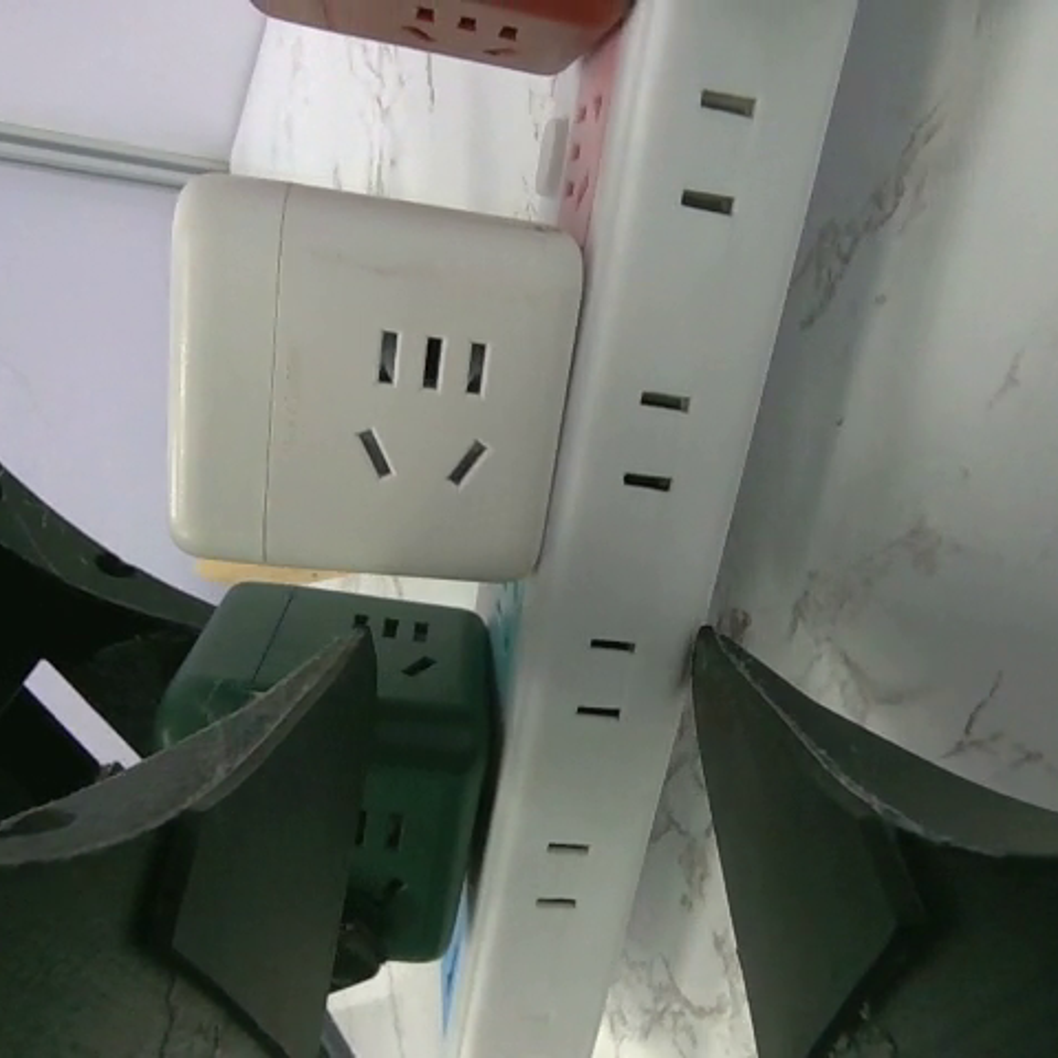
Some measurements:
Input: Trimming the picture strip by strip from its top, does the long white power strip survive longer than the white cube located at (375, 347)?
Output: No.
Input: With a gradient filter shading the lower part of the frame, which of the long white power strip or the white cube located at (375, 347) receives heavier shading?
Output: The white cube.
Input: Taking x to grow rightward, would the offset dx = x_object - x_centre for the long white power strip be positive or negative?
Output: Positive.
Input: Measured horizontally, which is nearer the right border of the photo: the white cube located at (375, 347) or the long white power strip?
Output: The long white power strip.
